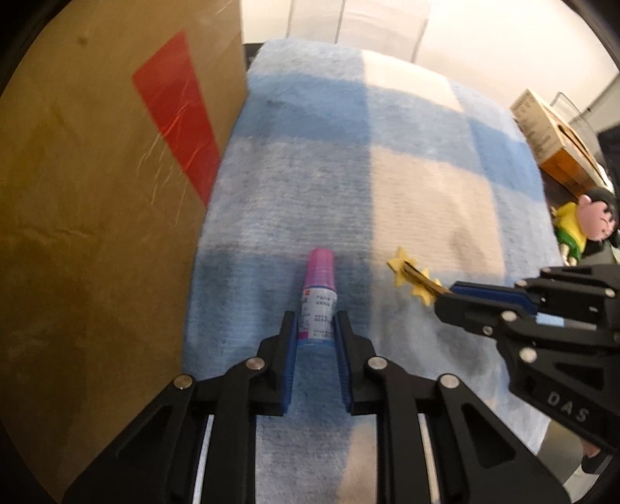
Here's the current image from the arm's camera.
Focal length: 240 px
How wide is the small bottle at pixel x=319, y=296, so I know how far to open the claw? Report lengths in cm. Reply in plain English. The small bottle at pixel x=319, y=296 measures 1.7 cm across.
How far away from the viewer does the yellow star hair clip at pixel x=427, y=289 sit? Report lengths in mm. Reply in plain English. The z-distance from the camera to the yellow star hair clip at pixel x=427, y=289 is 124 mm.
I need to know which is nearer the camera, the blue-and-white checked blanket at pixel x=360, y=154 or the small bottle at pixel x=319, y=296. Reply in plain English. The blue-and-white checked blanket at pixel x=360, y=154 and the small bottle at pixel x=319, y=296 differ in depth, and the closer of them is the small bottle.
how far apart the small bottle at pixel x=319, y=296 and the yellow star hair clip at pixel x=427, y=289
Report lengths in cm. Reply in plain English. The distance from the small bottle at pixel x=319, y=296 to the yellow star hair clip at pixel x=427, y=289 is 6.2 cm.
